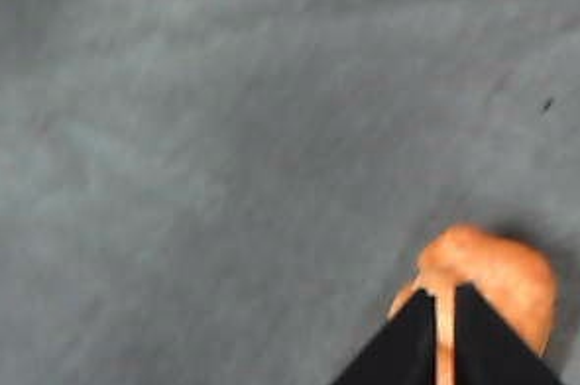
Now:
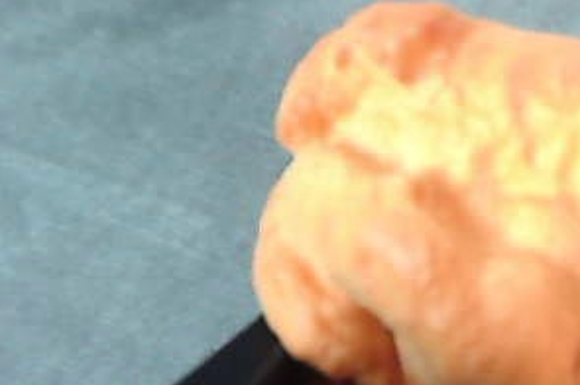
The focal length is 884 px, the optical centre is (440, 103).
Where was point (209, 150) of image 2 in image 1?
[232, 136]
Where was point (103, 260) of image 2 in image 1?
[142, 215]
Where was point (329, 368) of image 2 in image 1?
moved
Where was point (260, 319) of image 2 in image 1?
on the gripper
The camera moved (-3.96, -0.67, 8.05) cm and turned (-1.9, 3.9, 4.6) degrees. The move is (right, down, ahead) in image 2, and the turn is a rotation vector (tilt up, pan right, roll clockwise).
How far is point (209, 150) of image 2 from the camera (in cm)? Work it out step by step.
Same point in image 1: (232, 136)
Lens distortion: small
Corrected for the turn = (232, 136) rotated by (1.9, -3.9, -4.6) degrees = (170, 126)
Shift in x = 170 − 209 = -39 px
Pixels from centre = 170 − 440 = -270 px
Depth = (focal length × move right − pixels from centre × move ahead) / shift = (884 × (-3.96) − (-270) × 8.05) / (-39) = (-3500.64 − (-2173.5)) / (-39) = -1327.14 / (-39) = 34.0 cm
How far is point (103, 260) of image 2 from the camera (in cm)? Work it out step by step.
Same point in image 1: (142, 215)
Lens distortion: small
Corrected for the turn = (142, 215) rotated by (1.9, -3.9, -4.6) degrees = (84, 214)
Shift in y = 214 − 260 = -46 px
Pixels from centre = 214 − 103 = 111 px
Depth = (focal length × move down − pixels from centre × move ahead) / shift = (884 × (-0.67) − 111 × 8.05) / (-46) = (-592.28 − 893.55) / (-46) = -1485.83 / (-46) = 32.3 cm
